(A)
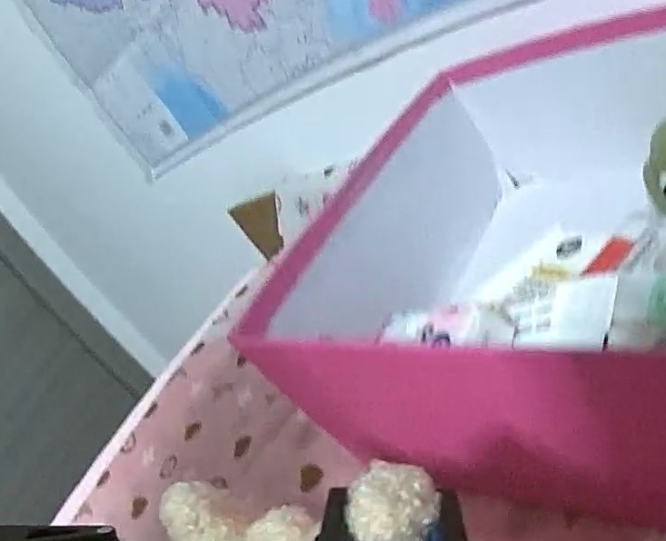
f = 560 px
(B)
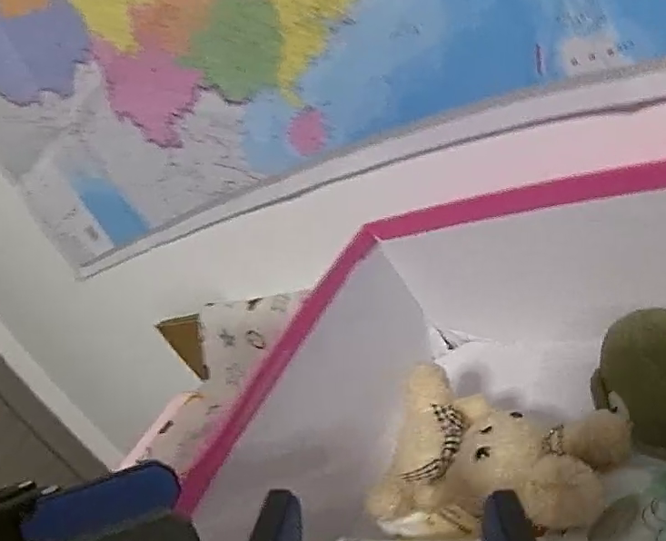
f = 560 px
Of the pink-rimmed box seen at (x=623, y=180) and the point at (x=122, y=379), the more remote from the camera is the point at (x=122, y=379).
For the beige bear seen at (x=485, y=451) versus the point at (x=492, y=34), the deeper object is the point at (x=492, y=34).
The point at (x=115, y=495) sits 17 centimeters from the camera.
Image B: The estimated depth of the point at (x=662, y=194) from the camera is 22 centimeters.
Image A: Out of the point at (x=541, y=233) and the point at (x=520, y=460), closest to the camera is the point at (x=520, y=460).
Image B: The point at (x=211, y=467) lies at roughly 24 centimeters from the camera.
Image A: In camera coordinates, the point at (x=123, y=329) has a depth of 146 centimeters.
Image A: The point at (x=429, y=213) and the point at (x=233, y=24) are 29 centimeters apart.
